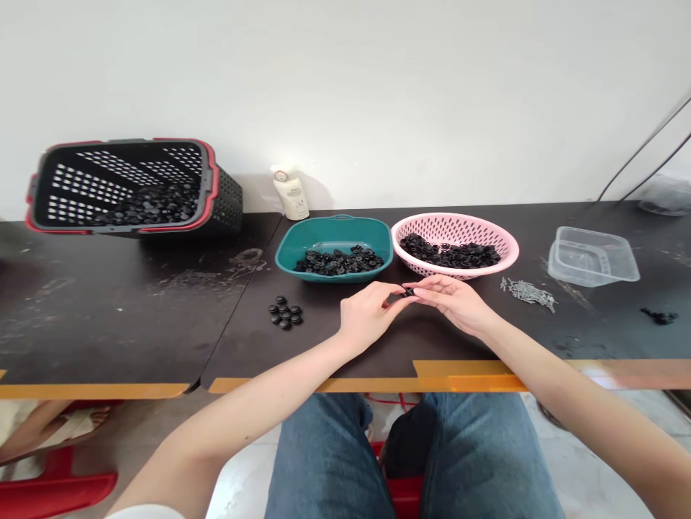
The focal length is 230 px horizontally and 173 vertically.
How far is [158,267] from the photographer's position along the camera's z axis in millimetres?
549

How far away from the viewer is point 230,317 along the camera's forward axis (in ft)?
1.361

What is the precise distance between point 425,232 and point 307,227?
0.280 meters

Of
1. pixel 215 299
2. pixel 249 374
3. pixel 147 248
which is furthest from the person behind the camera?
pixel 147 248

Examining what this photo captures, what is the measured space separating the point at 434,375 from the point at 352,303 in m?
0.176

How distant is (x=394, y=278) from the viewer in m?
0.521

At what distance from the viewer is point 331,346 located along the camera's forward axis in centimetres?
30.7

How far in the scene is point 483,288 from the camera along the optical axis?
1.433ft

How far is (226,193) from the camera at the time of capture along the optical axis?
1.775 ft

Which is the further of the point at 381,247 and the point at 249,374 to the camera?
the point at 381,247

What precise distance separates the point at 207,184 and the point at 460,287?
512 millimetres

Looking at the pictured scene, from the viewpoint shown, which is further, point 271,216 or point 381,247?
point 271,216

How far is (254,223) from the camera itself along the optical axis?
0.685 m

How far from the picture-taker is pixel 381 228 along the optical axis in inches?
19.85

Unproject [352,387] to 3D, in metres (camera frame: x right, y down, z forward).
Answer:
(0.010, 0.232, 0.312)

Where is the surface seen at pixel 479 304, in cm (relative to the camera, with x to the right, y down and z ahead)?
(18.5, 8.2, 30.4)

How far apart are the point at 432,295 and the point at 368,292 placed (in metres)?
0.091

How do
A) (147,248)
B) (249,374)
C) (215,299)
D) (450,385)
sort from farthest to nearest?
(147,248) > (215,299) > (249,374) > (450,385)

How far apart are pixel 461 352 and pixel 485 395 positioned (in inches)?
8.53

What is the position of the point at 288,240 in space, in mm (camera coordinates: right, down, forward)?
(-113, -52, 469)

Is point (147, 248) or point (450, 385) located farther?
point (147, 248)

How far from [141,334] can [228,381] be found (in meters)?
0.210

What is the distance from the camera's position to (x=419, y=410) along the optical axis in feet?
1.741
